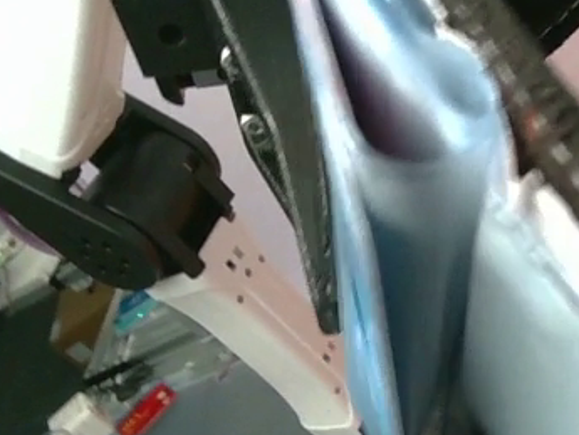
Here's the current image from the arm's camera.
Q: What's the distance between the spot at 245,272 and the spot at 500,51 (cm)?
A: 37.9 cm
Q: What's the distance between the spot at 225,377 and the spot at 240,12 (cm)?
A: 79.6 cm
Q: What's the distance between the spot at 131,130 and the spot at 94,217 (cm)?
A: 7.1 cm
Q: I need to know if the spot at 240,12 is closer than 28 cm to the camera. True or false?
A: true
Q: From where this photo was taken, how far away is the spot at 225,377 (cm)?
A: 88.0 cm
